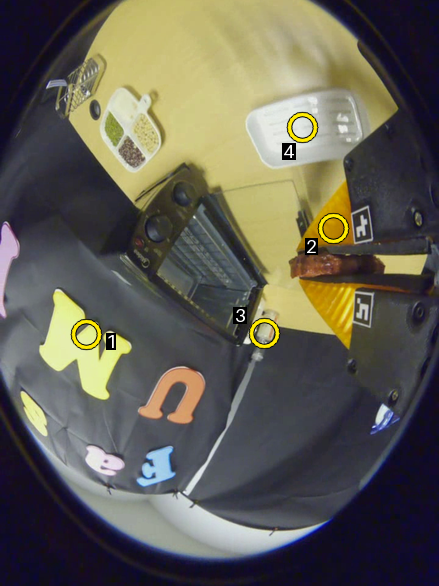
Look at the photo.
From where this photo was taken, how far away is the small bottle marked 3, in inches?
The small bottle marked 3 sits about 26.1 inches away.

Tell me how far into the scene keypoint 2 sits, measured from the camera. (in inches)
It's 3.3 inches away.

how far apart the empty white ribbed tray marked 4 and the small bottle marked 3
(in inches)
It's about 24.4 inches.

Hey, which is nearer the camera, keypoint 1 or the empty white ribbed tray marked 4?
That's the empty white ribbed tray marked 4.

